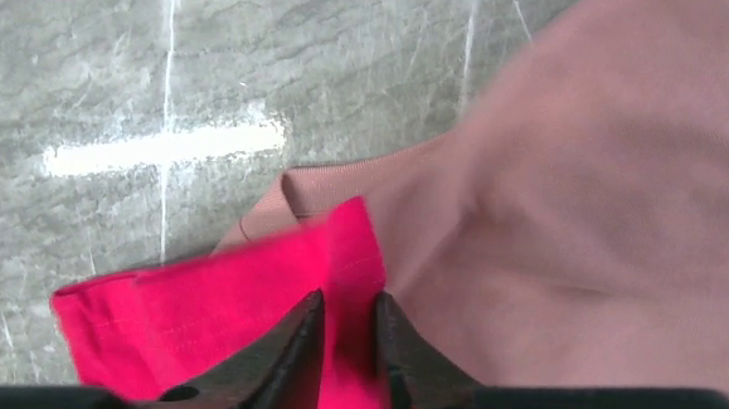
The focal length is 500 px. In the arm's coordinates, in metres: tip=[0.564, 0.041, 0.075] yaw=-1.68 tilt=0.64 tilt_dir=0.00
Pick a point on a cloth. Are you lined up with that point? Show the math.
Cloth: at (570, 238)
Where the gripper would land, going straight down: (348, 302)
Offset right in the image: about 0.073 m
Offset up in the image: about 0.014 m
Image right, in the arm's axes = (cos(yaw), sin(yaw)) = (cos(-1.68), sin(-1.68)) = (-0.109, -0.994)
Image up, in the arm's axes = (-sin(yaw), cos(yaw)) = (0.994, -0.109)
Move = offset right * image right + offset up * image up = 0.073 * (-0.109, -0.994) + 0.014 * (0.994, -0.109) = (0.006, -0.074) m
Goal = tip + move = (0.564, 0.041) + (0.006, -0.074) = (0.570, -0.033) m
Distance to move = sqrt(0.006^2 + (-0.074)^2) = 0.074 m
Lined up (within 0.02 m)? 0.074 >= 0.02, so no
